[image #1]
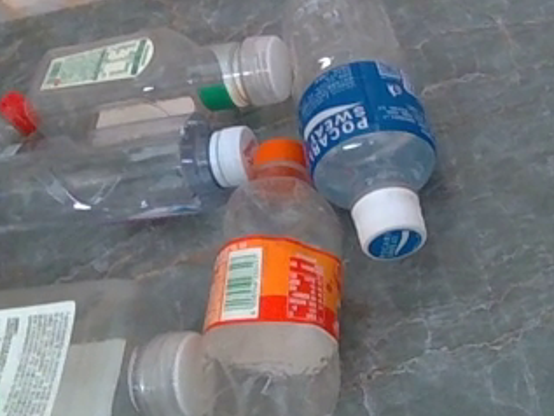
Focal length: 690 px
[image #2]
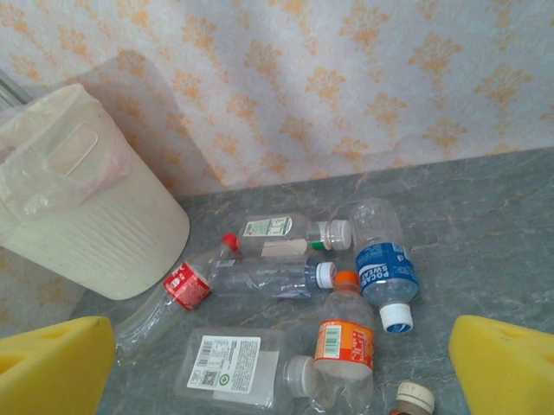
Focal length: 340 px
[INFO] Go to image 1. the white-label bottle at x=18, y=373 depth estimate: 32.1 centimetres.
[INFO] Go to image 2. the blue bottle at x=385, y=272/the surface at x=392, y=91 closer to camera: The blue bottle at x=385, y=272.
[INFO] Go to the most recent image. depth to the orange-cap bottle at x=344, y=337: 34.0 centimetres.
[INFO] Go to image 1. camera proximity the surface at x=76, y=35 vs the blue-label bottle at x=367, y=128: The blue-label bottle at x=367, y=128.
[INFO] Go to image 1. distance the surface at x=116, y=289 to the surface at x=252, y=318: 7.8 centimetres.
